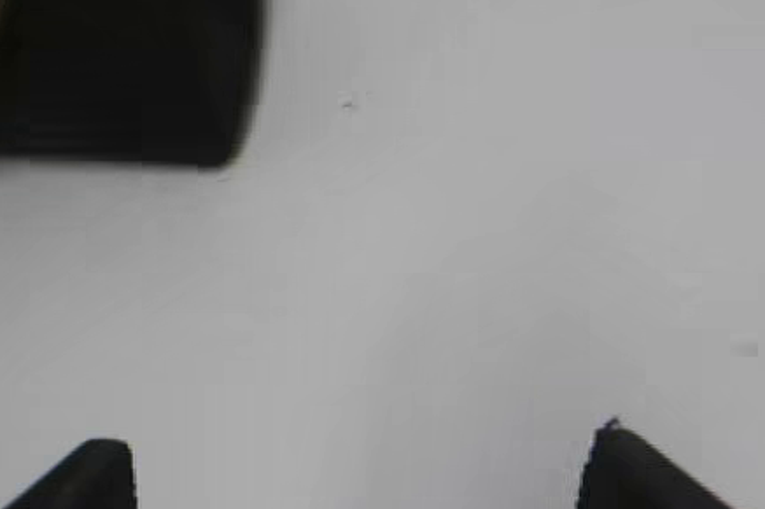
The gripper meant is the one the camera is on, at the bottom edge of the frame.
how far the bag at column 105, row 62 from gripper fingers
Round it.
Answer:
I estimate 29 cm.
